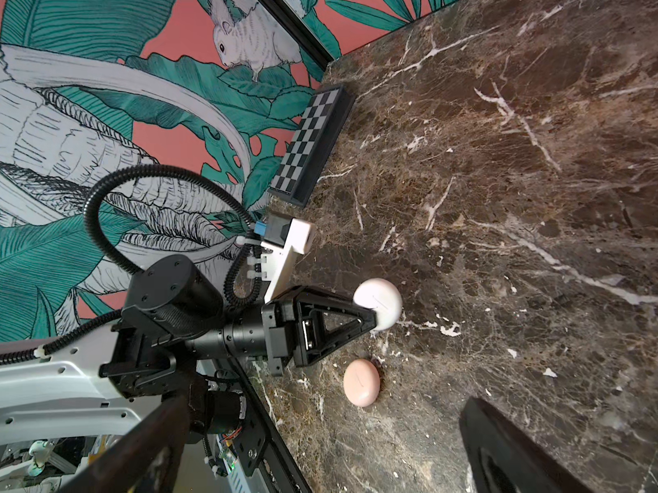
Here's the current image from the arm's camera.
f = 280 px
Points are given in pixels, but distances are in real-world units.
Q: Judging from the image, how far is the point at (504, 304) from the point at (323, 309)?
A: approx 174 mm
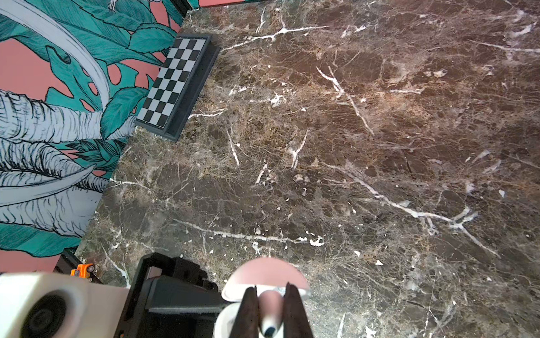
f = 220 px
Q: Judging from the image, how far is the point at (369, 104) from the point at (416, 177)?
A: approx 129 mm
